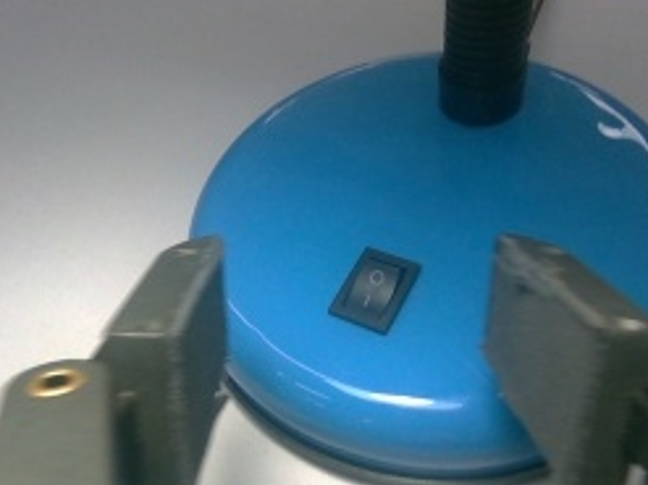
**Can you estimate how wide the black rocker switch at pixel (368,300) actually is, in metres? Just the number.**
0.015

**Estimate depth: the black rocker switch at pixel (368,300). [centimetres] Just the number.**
13.7

